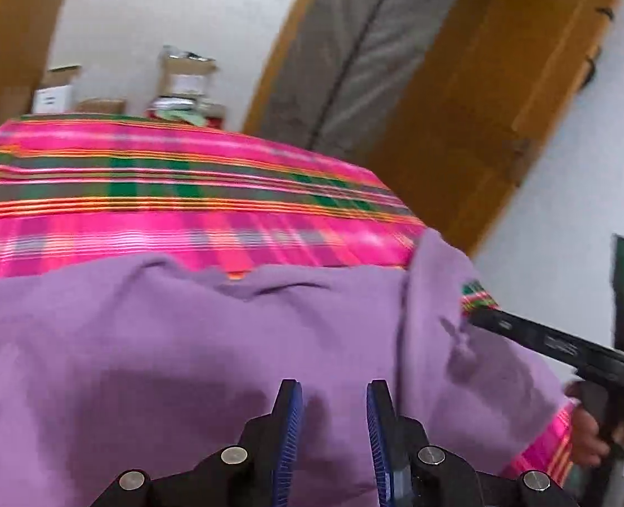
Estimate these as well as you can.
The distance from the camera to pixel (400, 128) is 181.1 cm.
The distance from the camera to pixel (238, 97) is 136.0 cm.
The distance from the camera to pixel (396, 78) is 177.7 cm.
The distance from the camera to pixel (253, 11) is 114.4 cm.
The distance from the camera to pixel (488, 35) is 122.5 cm.
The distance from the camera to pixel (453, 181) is 134.0 cm.
